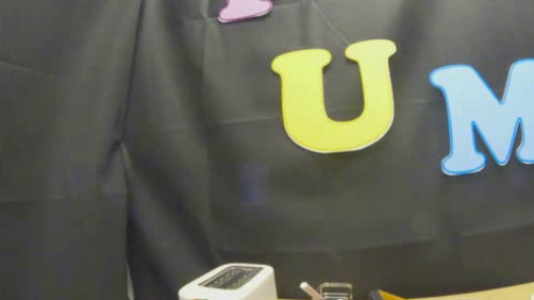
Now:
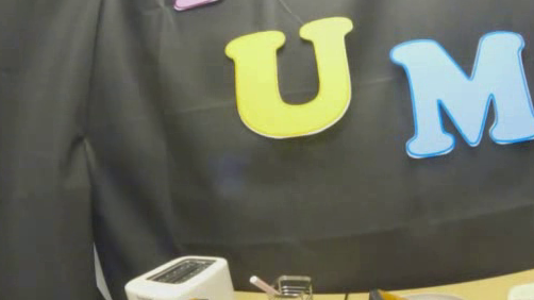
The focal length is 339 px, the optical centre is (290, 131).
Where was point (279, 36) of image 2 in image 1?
[325, 55]
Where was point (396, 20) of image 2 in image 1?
[434, 45]
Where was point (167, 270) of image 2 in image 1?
[215, 277]
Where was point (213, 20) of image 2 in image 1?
[257, 34]
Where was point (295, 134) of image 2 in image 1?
[339, 149]
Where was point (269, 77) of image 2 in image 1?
[315, 93]
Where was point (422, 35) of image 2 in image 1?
[459, 60]
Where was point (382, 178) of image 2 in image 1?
[418, 192]
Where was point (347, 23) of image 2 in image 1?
[391, 46]
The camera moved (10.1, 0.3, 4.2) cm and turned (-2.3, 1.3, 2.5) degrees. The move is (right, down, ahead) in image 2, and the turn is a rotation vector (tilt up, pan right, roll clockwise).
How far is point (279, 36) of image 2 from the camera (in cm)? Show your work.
In image 1: (325, 55)
Lens distortion: too large to triangulate
Estimated depth ≈ 92.8 cm
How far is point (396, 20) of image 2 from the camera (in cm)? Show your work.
In image 1: (434, 45)
Lens distortion: too large to triangulate
Estimated depth ≈ 85.6 cm
